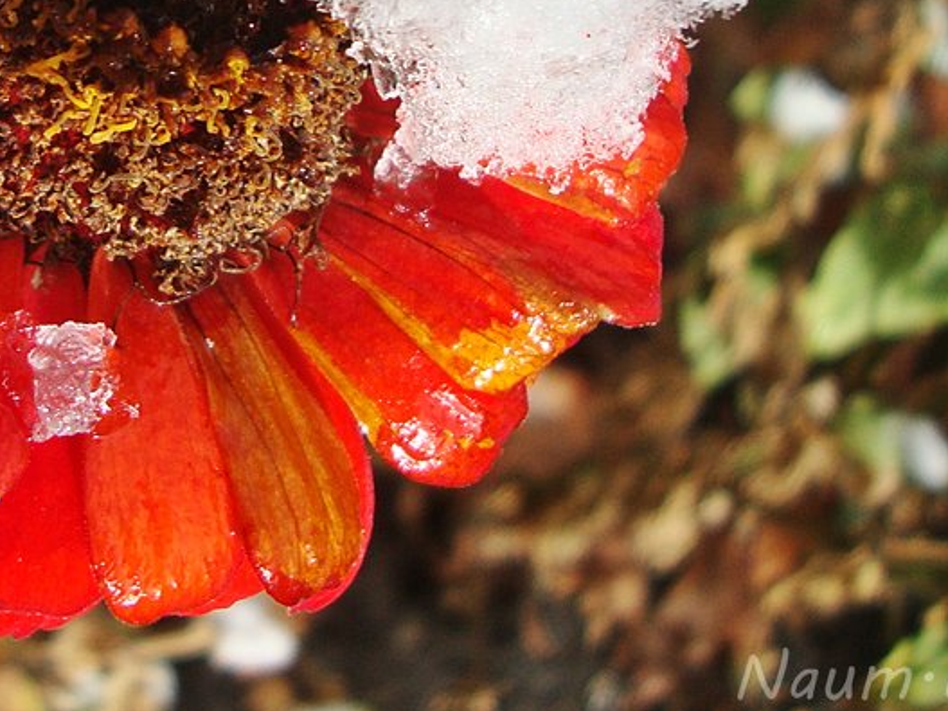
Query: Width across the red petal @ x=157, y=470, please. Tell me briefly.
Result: Something like 8 mm.
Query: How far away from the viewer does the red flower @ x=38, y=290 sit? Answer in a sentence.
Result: It's 146 mm away.
